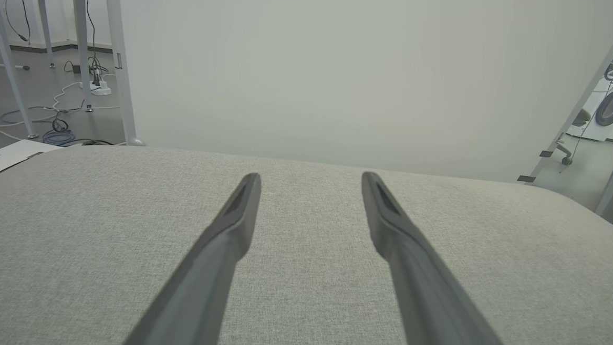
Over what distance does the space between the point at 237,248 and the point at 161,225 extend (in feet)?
0.773

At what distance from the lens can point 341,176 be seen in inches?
17.27

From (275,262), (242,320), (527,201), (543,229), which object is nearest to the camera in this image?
(242,320)

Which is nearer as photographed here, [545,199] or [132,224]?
[132,224]

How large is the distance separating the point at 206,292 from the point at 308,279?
20.0 cm

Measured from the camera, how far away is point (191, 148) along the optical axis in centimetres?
68.9

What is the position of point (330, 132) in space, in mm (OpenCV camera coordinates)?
(63, -110, 685)

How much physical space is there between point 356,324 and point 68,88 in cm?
218.1

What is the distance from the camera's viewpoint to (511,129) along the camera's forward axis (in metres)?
0.714

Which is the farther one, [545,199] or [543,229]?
[545,199]

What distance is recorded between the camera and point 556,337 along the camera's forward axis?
239mm

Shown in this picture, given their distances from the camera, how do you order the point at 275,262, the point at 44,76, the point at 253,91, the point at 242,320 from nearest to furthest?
the point at 242,320 → the point at 275,262 → the point at 253,91 → the point at 44,76

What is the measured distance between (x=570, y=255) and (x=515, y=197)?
165 mm

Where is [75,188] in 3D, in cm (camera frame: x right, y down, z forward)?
(-28.6, 2.1, 30.1)

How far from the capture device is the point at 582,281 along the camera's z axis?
1.022 ft

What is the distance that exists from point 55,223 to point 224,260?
0.299 metres

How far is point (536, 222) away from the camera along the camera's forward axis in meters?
0.418

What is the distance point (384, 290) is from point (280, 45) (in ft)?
1.722

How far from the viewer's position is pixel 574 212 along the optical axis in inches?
19.39

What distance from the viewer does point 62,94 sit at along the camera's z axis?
4.713 ft

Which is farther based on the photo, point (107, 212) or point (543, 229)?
point (543, 229)

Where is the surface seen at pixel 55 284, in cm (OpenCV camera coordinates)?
(-20.8, 9.4, 20.0)

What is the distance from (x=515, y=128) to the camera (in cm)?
71.3
